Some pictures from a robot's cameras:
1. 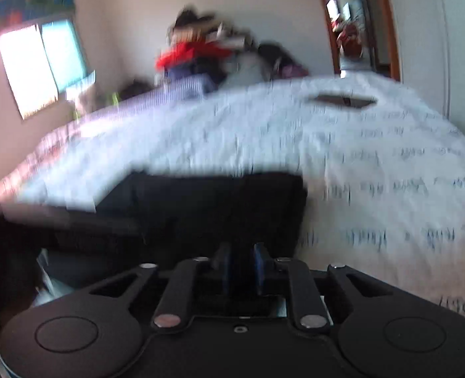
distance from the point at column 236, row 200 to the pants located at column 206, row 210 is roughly 29 millimeters
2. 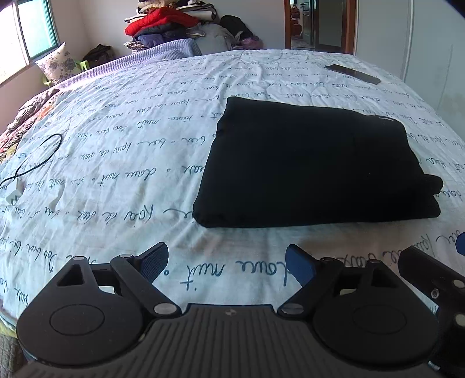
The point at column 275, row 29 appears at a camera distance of 1971 millimeters.
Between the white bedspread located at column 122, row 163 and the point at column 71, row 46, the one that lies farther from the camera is the point at column 71, row 46.
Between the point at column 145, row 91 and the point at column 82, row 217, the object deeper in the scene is the point at column 145, row 91.
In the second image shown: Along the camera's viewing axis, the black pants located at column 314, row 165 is 197 millimeters out.
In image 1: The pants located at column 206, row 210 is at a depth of 223 millimeters.
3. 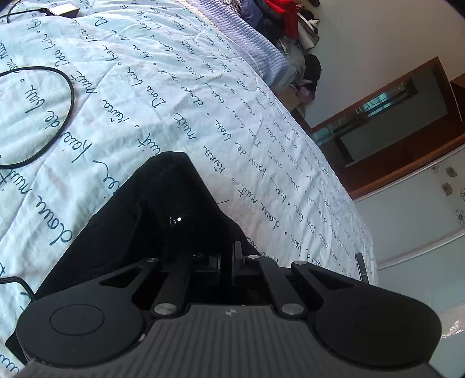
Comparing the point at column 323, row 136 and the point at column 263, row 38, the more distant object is the point at column 323, row 136.
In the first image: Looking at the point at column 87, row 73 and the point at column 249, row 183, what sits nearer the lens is the point at column 249, row 183.
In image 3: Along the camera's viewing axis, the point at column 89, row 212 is 157 millimeters out.
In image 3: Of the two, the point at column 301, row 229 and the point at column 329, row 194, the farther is the point at column 329, row 194.
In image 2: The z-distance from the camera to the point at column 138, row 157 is 281 millimeters.
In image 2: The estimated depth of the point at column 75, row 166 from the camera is 295 millimeters.
